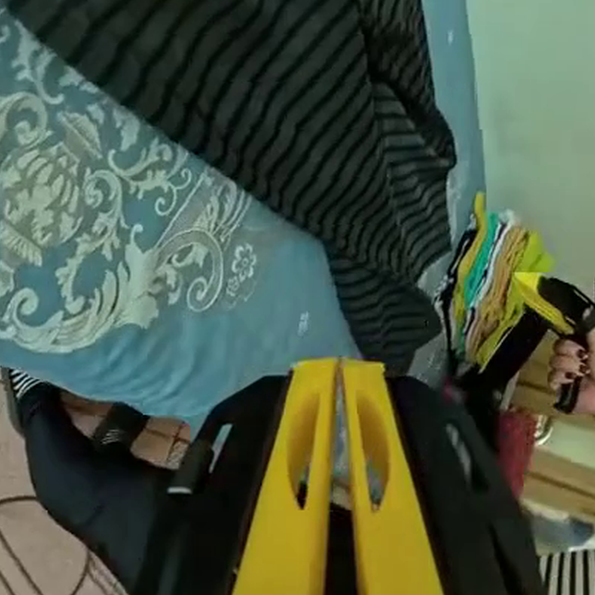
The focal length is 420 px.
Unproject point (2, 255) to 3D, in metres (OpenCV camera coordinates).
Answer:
(-0.210, -0.039, 0.263)

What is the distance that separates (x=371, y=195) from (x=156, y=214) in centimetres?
33.5

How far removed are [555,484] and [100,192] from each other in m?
1.919

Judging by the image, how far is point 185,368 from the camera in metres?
0.439

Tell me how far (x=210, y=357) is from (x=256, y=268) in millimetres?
122

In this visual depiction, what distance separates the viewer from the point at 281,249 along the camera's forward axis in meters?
0.551

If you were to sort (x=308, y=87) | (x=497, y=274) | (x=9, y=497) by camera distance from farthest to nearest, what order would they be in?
1. (x=497, y=274)
2. (x=9, y=497)
3. (x=308, y=87)

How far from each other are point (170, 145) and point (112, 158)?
0.212ft

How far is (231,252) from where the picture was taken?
475 millimetres

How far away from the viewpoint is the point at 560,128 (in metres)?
1.043

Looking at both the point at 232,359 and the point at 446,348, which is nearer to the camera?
the point at 232,359

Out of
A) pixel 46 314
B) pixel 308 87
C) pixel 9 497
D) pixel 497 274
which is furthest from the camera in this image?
pixel 497 274

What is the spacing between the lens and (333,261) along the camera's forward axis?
0.630 meters

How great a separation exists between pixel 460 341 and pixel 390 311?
67.6 cm

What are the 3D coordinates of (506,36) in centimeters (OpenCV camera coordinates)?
(50.5, -69.7, 90.1)

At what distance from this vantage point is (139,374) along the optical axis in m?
0.390

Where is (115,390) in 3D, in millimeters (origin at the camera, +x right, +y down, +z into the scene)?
(-177, 83, 380)

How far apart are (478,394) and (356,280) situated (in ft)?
3.544

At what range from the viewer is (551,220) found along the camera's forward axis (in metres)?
1.366

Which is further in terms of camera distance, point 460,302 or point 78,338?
point 460,302

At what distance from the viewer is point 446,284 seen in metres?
1.179

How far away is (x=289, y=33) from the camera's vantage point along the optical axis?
41.9 cm

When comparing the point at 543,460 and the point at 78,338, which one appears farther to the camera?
the point at 543,460
